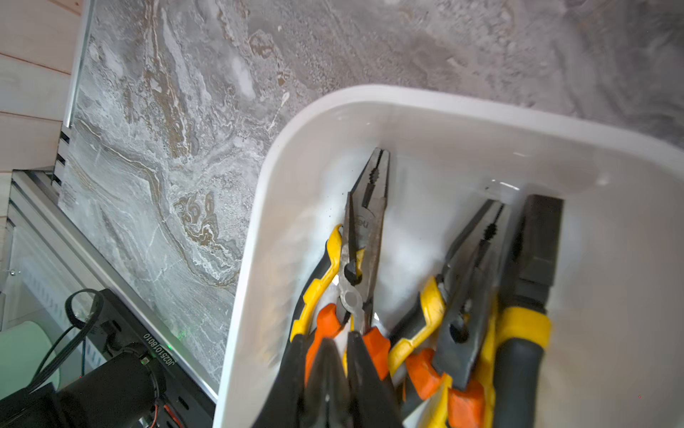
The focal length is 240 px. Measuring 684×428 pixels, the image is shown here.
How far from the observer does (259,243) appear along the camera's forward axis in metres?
0.114

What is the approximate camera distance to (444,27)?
13.0cm

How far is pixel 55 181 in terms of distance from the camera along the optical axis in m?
0.283

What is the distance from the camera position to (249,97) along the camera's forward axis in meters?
0.178

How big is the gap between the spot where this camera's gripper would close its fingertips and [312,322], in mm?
78

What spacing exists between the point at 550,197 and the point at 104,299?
1.276 feet

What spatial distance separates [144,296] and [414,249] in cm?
27.5

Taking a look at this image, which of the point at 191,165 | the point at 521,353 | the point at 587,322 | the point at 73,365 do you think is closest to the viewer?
the point at 521,353

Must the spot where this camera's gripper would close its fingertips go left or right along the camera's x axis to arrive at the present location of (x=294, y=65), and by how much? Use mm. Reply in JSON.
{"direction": "left", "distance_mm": 24}

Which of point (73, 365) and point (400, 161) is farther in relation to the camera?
point (73, 365)

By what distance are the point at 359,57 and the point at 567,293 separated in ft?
0.554

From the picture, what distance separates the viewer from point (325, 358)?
7.8 cm

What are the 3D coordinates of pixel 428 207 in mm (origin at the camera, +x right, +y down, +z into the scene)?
(59, -2, 142)

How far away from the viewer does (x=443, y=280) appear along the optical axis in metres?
0.132

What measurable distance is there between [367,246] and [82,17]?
1.114 ft

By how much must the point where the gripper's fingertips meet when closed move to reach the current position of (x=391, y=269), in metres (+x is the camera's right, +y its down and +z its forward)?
(0.040, -0.016, 0.059)

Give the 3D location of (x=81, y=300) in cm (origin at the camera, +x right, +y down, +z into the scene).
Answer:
(-28.2, 9.5, 27.3)

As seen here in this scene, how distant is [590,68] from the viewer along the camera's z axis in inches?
4.42

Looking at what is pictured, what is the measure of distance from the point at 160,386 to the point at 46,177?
270 millimetres

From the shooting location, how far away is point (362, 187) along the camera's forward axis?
13.9 cm

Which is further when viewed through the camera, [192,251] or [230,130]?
[192,251]

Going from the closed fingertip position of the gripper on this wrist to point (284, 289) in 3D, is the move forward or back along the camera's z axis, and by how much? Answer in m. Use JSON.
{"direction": "forward", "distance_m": 0.061}

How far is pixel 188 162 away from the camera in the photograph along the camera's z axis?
0.680 ft

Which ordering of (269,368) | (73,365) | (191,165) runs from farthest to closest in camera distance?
(73,365) → (191,165) → (269,368)

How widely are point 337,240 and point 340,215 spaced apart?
1.7cm

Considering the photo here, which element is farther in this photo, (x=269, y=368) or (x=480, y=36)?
(x=269, y=368)

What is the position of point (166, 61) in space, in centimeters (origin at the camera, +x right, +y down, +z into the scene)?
(-13.7, -11.8, 20.1)
